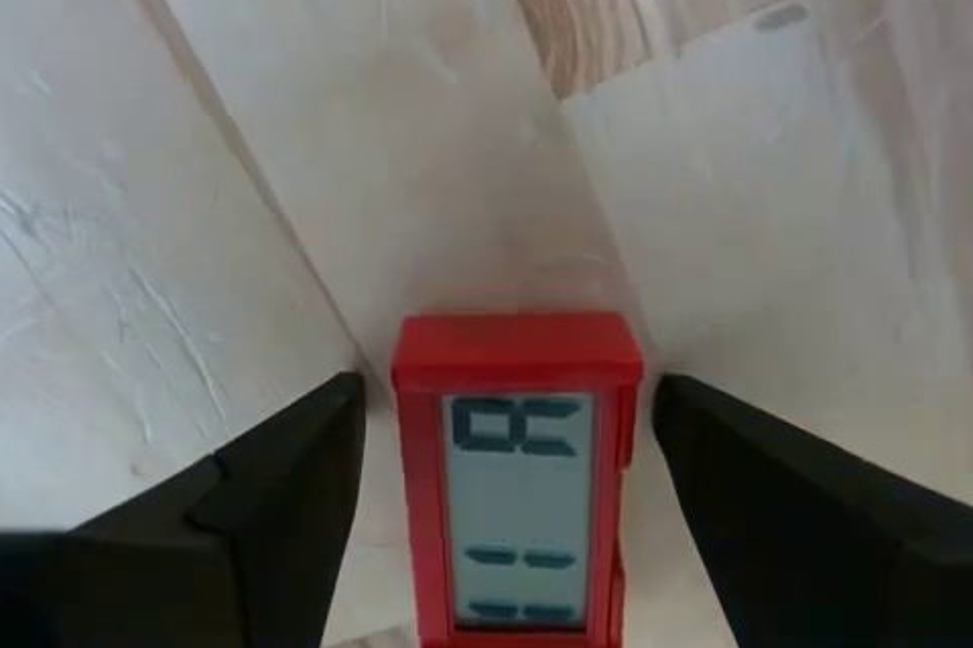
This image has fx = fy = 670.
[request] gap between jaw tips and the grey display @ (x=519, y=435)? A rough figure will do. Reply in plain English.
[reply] The Euclidean distance from the gripper fingertips to the grey display @ (x=519, y=435) is 2 cm.
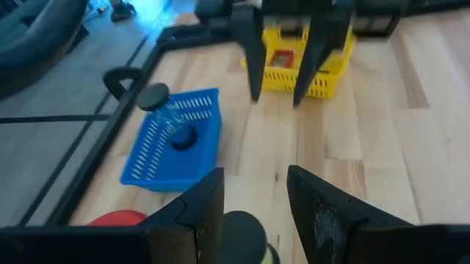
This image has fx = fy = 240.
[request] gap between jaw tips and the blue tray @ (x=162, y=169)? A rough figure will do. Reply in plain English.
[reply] The Euclidean distance from the gripper fingertips to the blue tray @ (x=162, y=169) is 28 cm.
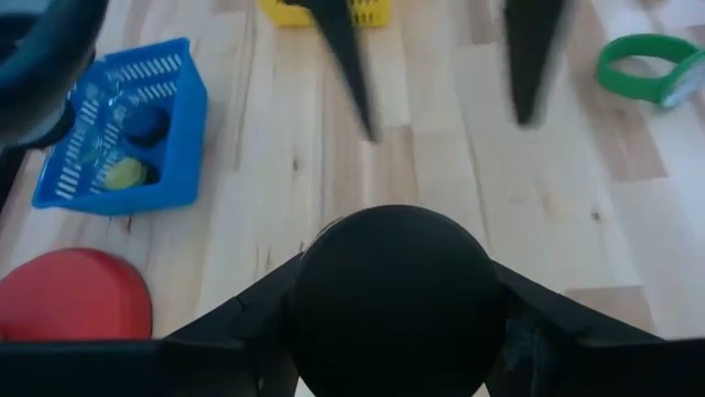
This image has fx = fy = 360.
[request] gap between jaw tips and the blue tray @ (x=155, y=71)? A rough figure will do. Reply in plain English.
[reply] The Euclidean distance from the gripper fingertips to the blue tray @ (x=155, y=71) is 34 cm.
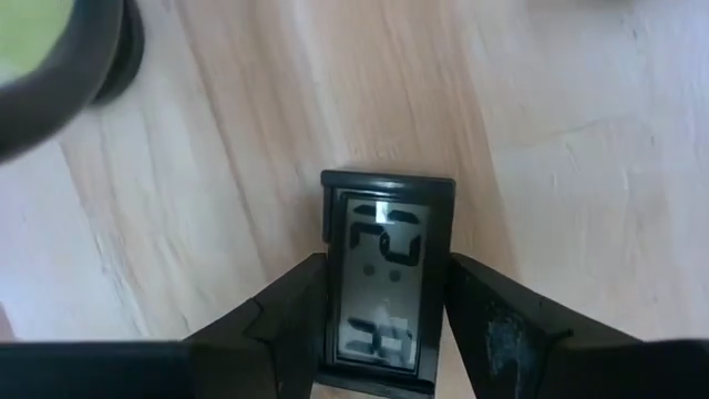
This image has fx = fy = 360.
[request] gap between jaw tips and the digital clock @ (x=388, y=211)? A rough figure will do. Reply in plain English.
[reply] The Euclidean distance from the gripper fingertips to the digital clock @ (x=388, y=211) is 2 cm.
